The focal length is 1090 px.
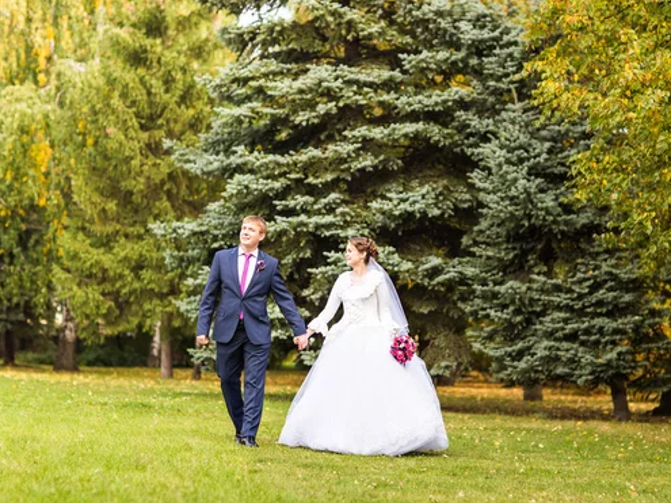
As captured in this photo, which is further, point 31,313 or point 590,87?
point 31,313

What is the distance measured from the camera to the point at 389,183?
18.7 m

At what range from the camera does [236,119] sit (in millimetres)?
18914

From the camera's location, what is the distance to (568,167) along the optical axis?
17.8 meters

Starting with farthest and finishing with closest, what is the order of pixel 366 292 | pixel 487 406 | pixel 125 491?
pixel 487 406 → pixel 366 292 → pixel 125 491

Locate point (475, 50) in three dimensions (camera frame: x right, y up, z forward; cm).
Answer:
(242, 348, 1889)

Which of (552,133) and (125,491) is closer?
(125,491)

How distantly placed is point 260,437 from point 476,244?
854 cm

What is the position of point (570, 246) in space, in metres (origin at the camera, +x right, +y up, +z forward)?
(3.91, 0.09, 18.16)

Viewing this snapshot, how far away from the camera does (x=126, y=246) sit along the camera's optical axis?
2644 centimetres

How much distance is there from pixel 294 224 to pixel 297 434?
7922mm

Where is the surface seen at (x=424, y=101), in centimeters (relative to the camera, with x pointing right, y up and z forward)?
(149, 251, 1816)

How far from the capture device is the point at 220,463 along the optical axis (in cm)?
840

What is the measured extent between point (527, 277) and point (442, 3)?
4.88m

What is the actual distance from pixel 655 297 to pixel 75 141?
49.7 feet

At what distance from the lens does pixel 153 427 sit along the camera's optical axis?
1153 centimetres

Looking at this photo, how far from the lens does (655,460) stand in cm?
1136

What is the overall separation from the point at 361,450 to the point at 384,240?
9.00 m

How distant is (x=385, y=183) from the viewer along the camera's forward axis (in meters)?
18.9

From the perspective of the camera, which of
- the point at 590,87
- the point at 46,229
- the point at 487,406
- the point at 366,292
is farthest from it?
the point at 46,229

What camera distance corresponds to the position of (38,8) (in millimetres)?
25434

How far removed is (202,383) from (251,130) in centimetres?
873

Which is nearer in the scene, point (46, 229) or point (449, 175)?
point (449, 175)
